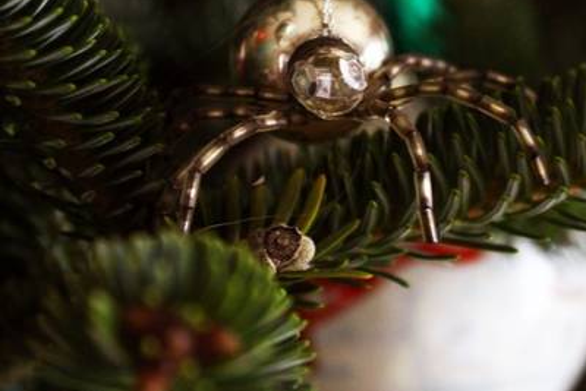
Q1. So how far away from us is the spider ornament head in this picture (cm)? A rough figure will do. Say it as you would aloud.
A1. Thirty-five centimetres.

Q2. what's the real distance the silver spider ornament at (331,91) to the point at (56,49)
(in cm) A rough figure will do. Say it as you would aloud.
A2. Six centimetres.

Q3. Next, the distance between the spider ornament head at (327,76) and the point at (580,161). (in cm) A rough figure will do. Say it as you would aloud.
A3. Six centimetres.

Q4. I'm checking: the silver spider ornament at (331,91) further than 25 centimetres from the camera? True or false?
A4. True.

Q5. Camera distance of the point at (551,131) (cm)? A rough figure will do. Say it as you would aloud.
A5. Thirty-seven centimetres.

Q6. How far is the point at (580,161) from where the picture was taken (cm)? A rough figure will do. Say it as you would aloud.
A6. Thirty-six centimetres.

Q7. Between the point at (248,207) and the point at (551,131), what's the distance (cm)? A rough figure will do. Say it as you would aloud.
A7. Seven centimetres.

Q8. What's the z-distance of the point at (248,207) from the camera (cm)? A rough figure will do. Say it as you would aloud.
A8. Thirty-six centimetres.

